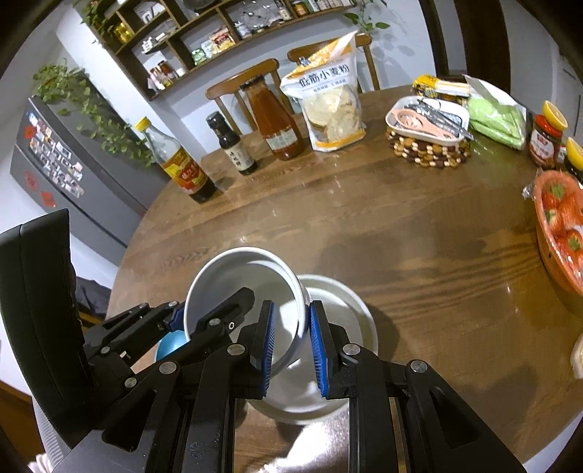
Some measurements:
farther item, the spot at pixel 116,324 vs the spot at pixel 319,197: spot at pixel 319,197
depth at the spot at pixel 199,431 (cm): 4
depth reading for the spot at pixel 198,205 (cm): 50
